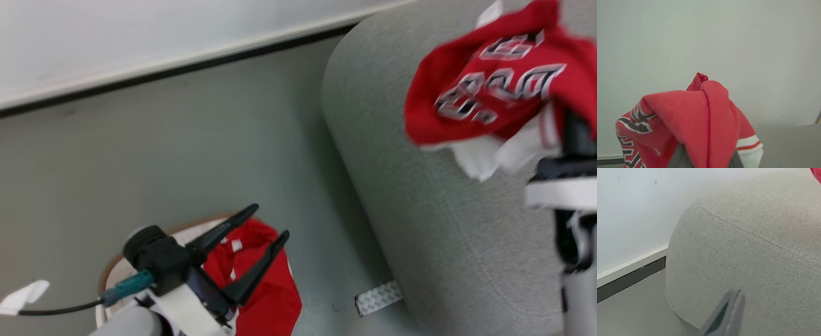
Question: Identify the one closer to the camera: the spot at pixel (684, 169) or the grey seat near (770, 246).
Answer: grey seat near (770, 246)

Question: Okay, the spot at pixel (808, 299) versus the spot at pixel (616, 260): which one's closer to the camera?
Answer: spot at pixel (808, 299)

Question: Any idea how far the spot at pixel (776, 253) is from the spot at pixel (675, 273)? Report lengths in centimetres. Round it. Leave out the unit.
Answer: 20

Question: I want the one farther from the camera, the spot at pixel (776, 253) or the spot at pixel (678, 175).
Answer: spot at pixel (678, 175)

